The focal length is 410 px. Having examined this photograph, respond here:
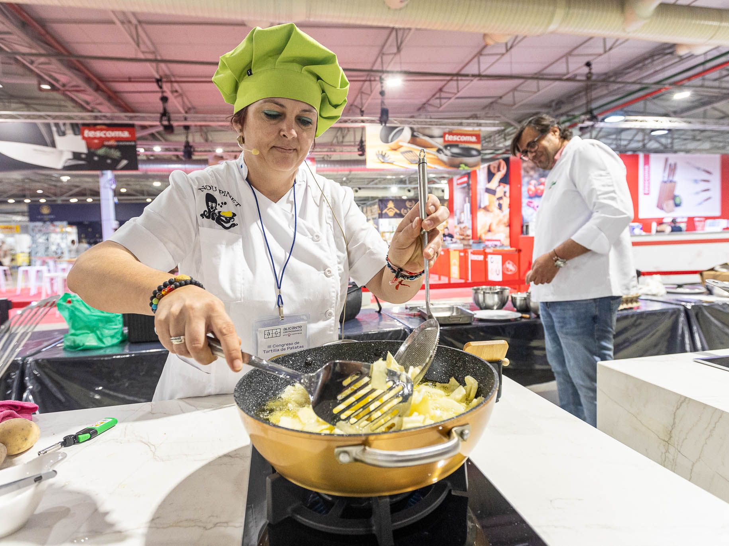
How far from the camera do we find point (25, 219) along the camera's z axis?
24582 millimetres

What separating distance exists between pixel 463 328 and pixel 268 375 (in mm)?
2045

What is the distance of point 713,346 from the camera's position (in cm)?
309

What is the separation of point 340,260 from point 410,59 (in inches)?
286

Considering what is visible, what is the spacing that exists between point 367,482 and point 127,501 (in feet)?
1.49

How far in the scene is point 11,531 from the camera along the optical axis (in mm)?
627

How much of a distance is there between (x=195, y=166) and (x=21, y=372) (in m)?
9.97

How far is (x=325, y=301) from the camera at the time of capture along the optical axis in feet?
4.49

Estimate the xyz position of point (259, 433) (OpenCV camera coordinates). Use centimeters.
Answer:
(-14, 22, 57)

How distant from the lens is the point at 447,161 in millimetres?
7788

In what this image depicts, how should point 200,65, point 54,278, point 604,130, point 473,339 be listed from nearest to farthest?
point 473,339 < point 200,65 < point 54,278 < point 604,130

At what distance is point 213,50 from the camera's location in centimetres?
690

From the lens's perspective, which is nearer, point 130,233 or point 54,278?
point 130,233

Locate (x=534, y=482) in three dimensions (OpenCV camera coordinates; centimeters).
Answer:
(30, 37, 73)

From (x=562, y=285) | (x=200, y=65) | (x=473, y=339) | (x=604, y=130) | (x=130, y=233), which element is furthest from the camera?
(x=604, y=130)

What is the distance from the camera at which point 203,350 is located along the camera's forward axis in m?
0.65

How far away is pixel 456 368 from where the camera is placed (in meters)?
0.91

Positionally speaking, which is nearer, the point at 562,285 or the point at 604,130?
the point at 562,285

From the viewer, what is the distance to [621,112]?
1121 cm

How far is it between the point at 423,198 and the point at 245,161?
66 centimetres

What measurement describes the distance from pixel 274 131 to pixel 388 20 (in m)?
3.98

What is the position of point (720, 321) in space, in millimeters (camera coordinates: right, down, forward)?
(2667, 364, 3070)

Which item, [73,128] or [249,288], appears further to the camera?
[73,128]
